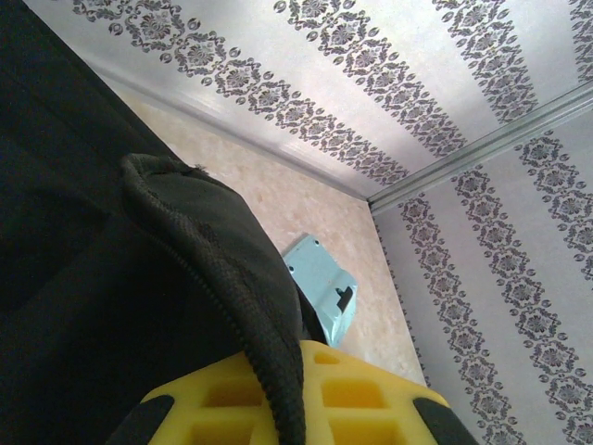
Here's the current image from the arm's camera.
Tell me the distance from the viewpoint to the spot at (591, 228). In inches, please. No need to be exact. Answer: 25 in.
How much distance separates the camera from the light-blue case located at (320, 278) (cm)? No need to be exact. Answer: 52 cm.
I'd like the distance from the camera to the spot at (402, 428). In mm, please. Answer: 56 mm.
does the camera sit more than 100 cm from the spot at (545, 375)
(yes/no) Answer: No.
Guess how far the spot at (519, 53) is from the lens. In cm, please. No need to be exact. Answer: 55 cm.
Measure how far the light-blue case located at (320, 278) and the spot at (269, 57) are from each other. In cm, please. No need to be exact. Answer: 30 cm.
